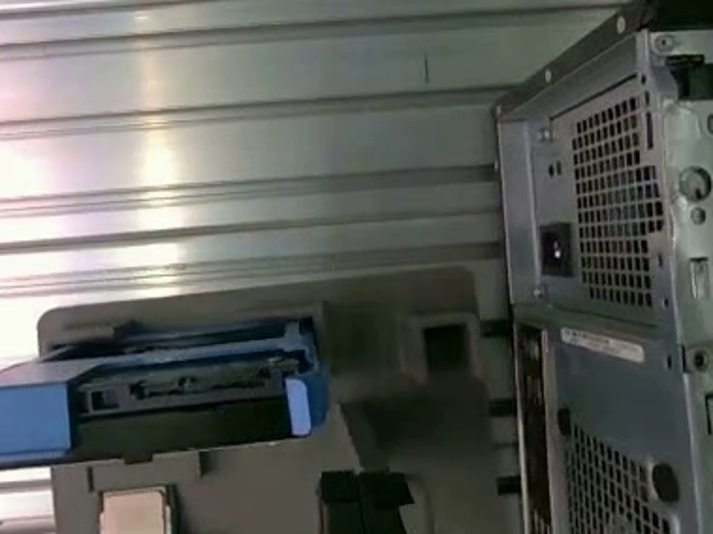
what's the real distance pixel (x=488, y=140) to pixel (x=367, y=31)
Round it.
3 inches
what's the real distance pixel (x=392, y=66) to pixel (x=262, y=209)
Round it.
4 inches
what's the real distance pixel (x=12, y=414) to pixel (x=537, y=501)
Round it.
10 inches
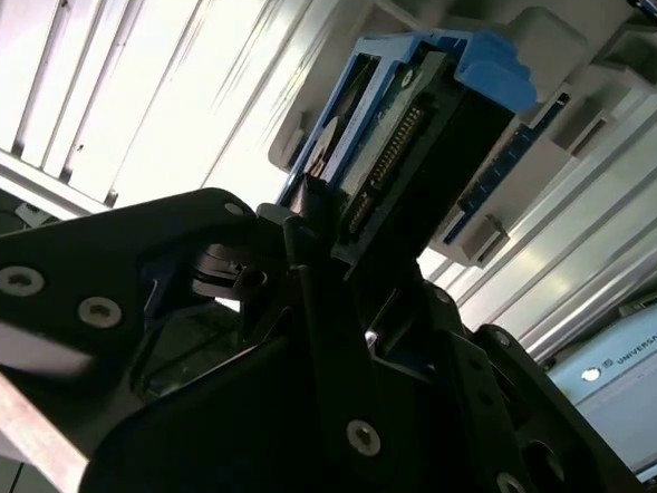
what's the real distance pixel (x=503, y=365) to pixel (x=17, y=487)
Round it.
43 inches
what's the real distance pixel (x=308, y=84) to pixel (x=614, y=230)
Round it.
12 inches
what's the real distance pixel (x=15, y=296) to pixel (x=179, y=167)
Round it.
13 inches
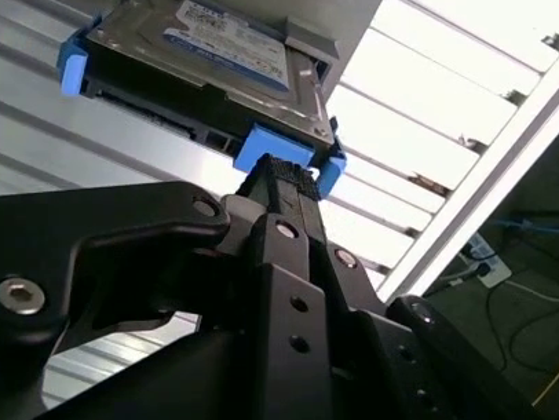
what's the real distance pixel (x=302, y=156) to pixel (x=204, y=66)
Round it.
2 inches
what's the real distance pixel (x=475, y=361) to pixel (x=114, y=149)
Round it.
13 inches
what's the real distance pixel (x=36, y=263) to pixel (x=536, y=252)
Round it.
60 inches
